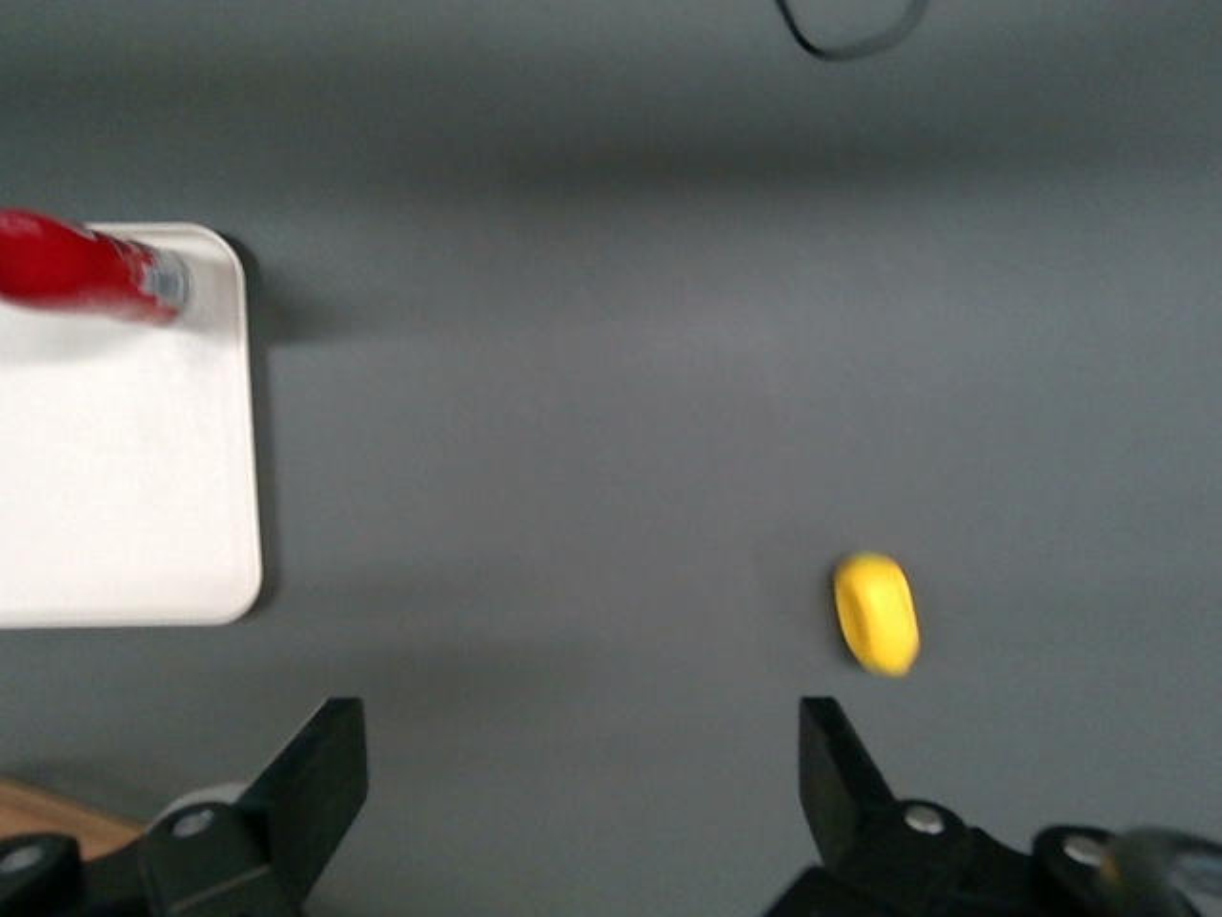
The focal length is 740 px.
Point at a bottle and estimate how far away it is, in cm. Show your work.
Position in the image: (88, 266)
Endpoints: (83, 312), (99, 231)
Size in pixels = √((99 - 83)² + (312 - 231)²) = 83 px
Real size ≈ 4.3 cm
Distance = focal length · real size / size in pixels = 740 · 4.3 / 83 = 38.3 cm
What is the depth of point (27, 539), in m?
0.495
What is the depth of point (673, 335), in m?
0.508
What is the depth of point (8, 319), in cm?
48.1
